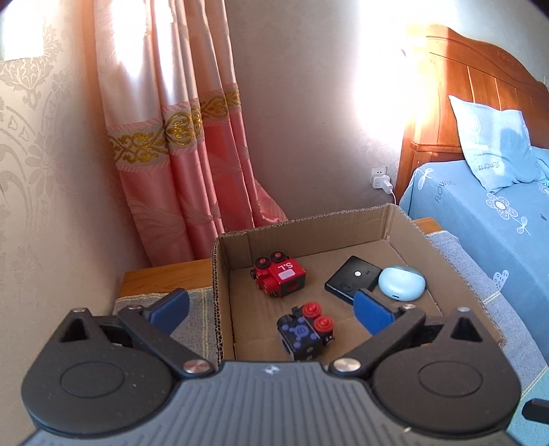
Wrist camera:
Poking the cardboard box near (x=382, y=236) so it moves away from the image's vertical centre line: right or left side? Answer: left
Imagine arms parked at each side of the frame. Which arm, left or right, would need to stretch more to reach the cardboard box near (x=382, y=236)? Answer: left
